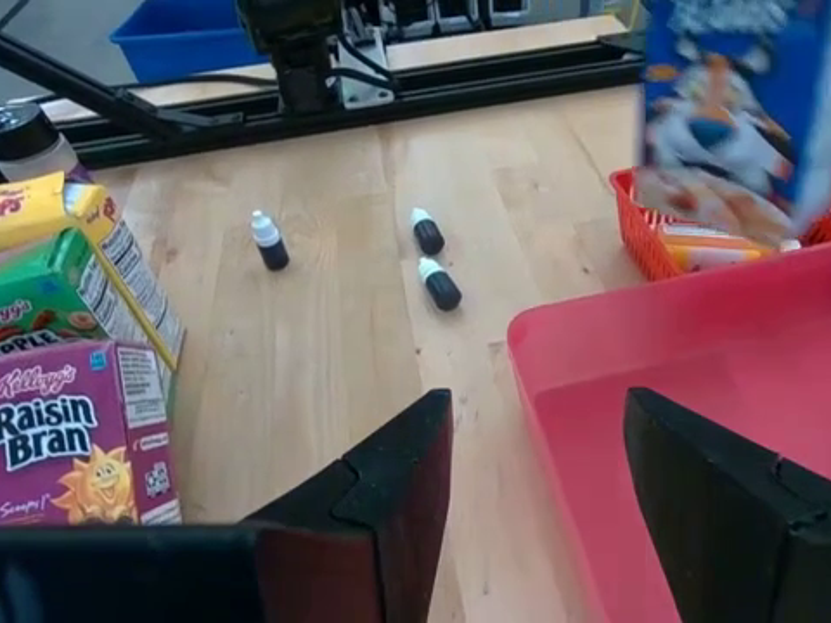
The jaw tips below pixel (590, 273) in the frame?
yep

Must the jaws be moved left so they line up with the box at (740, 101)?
nope

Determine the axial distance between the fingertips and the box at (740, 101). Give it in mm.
130 mm

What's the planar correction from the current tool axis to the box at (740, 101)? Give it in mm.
87 mm right; 57 mm up

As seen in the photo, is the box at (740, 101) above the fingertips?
yep

